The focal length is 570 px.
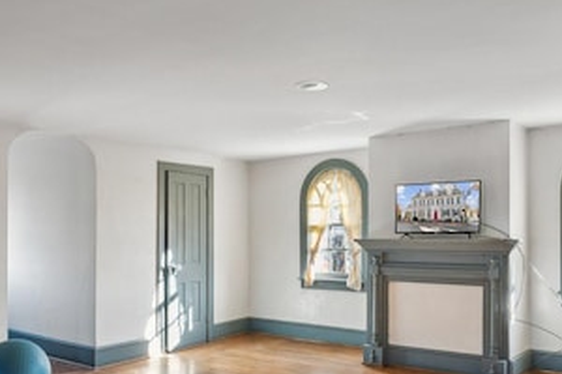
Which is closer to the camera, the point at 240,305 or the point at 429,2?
the point at 429,2

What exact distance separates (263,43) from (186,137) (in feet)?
10.00

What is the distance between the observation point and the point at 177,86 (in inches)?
166

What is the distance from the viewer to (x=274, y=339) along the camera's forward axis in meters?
7.48

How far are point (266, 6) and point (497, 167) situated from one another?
355 centimetres

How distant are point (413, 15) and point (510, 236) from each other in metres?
3.25

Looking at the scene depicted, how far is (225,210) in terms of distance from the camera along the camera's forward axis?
7732mm

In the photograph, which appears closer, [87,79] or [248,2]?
[248,2]

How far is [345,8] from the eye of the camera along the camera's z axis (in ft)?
9.30

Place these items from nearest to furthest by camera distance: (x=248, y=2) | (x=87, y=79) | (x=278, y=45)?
(x=248, y=2), (x=278, y=45), (x=87, y=79)

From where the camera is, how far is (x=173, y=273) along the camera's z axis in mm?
6835

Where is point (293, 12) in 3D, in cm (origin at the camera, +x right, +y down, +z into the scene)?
(6, -84, 287)

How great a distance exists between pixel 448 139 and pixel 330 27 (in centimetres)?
316

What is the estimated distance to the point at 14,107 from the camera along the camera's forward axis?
4704 millimetres

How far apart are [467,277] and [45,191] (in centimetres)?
478

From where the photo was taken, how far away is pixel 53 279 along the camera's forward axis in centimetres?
645

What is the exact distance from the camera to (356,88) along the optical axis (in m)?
4.33

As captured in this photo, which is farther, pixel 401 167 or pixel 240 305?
pixel 240 305

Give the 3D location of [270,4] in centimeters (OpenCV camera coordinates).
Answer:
(-5, -85, 278)

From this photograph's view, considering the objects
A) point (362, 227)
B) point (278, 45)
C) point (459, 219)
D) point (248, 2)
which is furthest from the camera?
point (362, 227)

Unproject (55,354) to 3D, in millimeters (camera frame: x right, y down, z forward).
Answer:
(-2590, 1929, 6377)

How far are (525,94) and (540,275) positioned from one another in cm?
215

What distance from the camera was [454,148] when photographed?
19.1 feet
